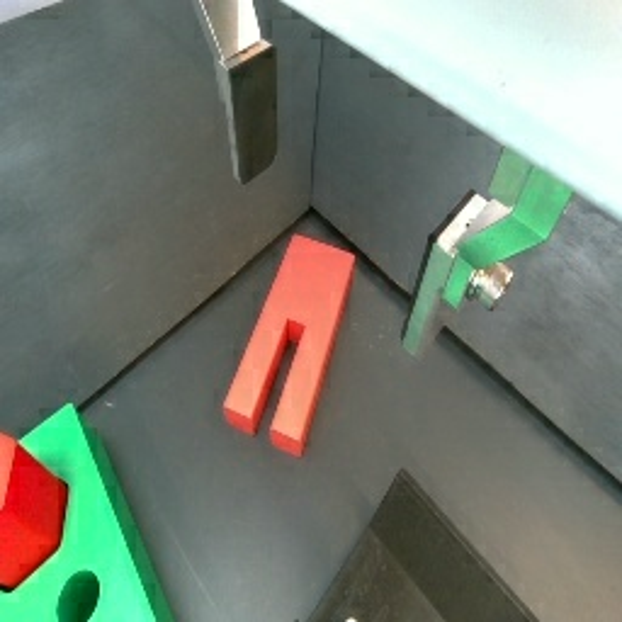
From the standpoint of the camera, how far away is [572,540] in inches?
10.54

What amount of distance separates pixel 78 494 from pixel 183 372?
0.367 feet

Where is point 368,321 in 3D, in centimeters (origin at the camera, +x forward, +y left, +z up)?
(35.5, -6.0, -0.6)

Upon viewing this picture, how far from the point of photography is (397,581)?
9.79 inches

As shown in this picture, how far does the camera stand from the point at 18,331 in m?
0.281

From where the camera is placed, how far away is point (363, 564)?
25.3cm

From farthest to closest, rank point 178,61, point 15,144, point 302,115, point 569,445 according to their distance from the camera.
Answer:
point 302,115 → point 178,61 → point 569,445 → point 15,144

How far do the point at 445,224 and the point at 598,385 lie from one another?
259 millimetres

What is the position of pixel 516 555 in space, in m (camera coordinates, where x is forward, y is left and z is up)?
(0.263, -0.148, -0.127)

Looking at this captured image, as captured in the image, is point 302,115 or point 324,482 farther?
point 302,115

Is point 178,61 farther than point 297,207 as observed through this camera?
No

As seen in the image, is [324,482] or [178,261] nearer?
[324,482]

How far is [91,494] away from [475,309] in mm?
307

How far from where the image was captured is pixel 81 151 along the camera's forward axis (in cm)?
29.8

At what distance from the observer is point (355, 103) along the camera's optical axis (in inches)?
15.34

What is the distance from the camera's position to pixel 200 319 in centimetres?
35.5

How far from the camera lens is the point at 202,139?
1.139 ft

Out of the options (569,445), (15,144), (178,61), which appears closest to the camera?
(15,144)

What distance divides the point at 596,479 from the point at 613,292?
0.352 ft

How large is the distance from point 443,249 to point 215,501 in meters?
0.233

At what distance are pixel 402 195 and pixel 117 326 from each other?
270mm

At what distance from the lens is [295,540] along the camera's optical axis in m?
0.267

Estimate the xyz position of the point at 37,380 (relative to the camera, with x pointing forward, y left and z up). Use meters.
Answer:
(0.289, 0.204, -0.038)
